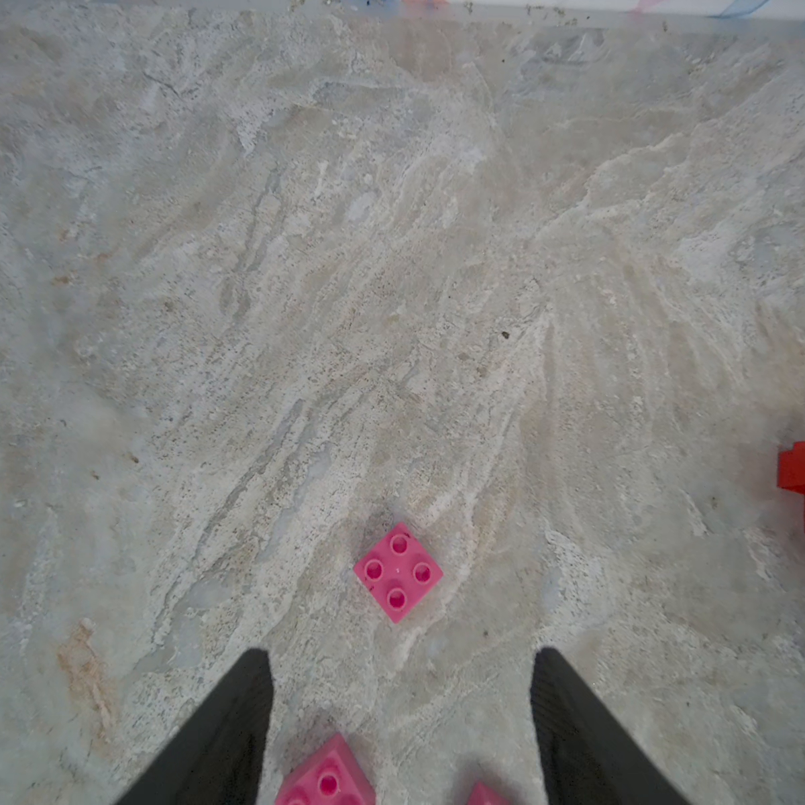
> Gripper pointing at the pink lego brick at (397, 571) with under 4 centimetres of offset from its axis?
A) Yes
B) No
B
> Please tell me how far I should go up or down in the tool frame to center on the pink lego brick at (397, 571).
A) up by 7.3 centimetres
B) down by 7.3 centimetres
B
